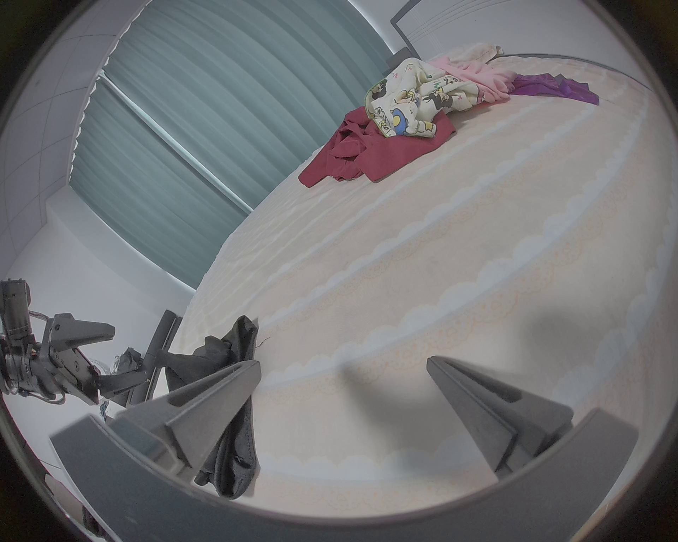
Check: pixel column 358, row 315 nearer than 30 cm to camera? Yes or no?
yes
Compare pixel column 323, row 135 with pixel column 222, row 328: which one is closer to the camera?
pixel column 222, row 328
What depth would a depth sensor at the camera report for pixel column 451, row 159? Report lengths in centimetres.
around 17.1 cm
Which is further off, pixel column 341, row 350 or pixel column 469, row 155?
pixel column 469, row 155
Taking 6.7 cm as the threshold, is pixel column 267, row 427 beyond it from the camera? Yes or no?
yes
